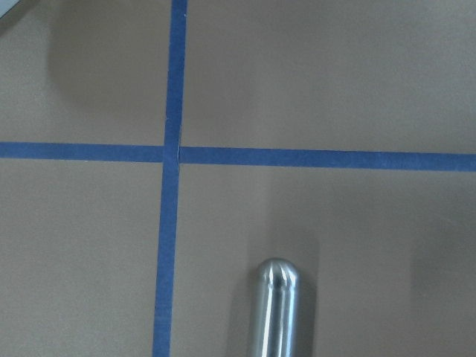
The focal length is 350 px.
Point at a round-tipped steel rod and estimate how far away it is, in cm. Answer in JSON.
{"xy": [277, 308], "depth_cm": 17.4}
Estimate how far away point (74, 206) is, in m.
0.20
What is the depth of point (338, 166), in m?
0.19
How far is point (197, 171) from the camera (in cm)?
19.9
